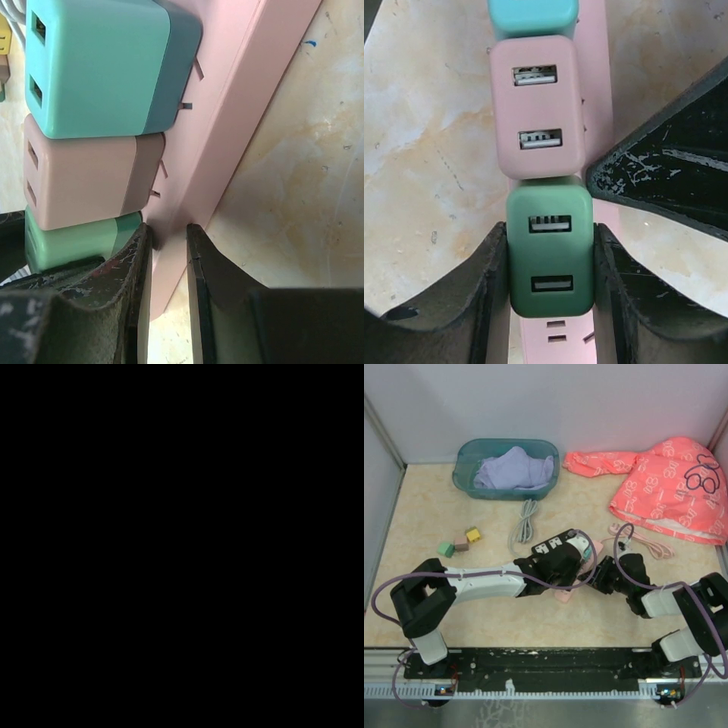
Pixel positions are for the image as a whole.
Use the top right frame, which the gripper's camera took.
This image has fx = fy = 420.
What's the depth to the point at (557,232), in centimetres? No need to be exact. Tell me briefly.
The z-distance from the camera to the point at (557,232) is 12 cm.
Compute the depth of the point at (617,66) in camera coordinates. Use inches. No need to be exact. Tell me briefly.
From the lens, the point at (617,66) is about 7 in away.
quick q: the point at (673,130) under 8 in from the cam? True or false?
True.
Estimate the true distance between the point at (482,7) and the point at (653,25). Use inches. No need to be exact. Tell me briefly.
The distance separating the point at (482,7) and the point at (653,25) is roughly 3 in.
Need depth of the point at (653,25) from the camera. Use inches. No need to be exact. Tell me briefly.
Measured from the camera, the point at (653,25) is 7 in away.
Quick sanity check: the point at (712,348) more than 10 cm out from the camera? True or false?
False.
